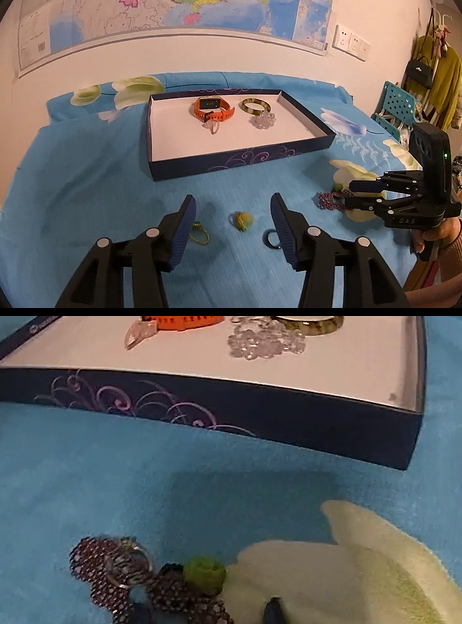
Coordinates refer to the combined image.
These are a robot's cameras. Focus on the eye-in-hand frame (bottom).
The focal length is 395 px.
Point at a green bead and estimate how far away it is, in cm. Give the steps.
Location: (206, 574)
Edge pixels: (183, 567), (224, 580)
Apparent span = √((224 − 183)² + (580 − 567)²) = 43 px
True span ≈ 1.5 cm
Depth = focal length × true span / apparent span = 395 × 1.5 / 43 = 13.8 cm
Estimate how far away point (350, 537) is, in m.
0.14
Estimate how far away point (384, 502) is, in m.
0.15
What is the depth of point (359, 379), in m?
0.21
